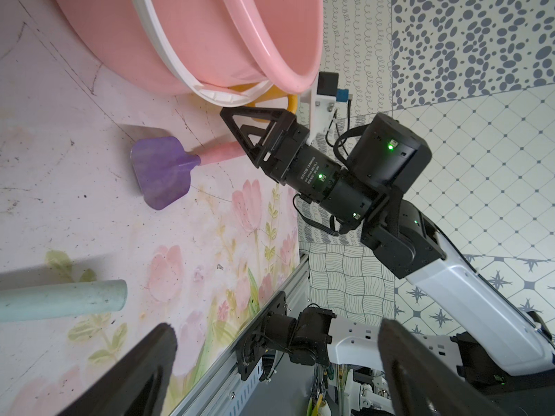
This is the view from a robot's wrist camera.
Q1. how much further back is the spot at column 519, row 170 compared to the purple scoop near column 161, row 173
A1. 239 mm

Q2. How distant is the light-blue trowel near column 39, row 302 from the purple scoop near column 161, row 173?
A2. 151 mm

Q3. Which is farther from the spot the photo was taken from, the spot at column 315, row 191 or the light-blue trowel near column 39, row 302?
A3. The spot at column 315, row 191

Q4. From the camera, how far is the spot at column 169, row 307?
A4. 297 mm

